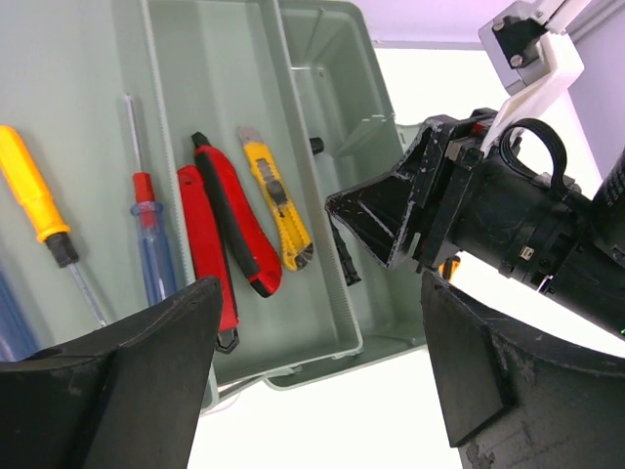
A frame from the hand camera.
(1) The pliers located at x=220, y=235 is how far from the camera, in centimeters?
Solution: 32.4 centimeters
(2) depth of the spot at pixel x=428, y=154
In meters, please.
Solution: 0.208 meters
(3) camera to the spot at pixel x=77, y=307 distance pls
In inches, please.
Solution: 9.4 inches
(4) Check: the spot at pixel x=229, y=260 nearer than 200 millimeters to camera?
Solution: no
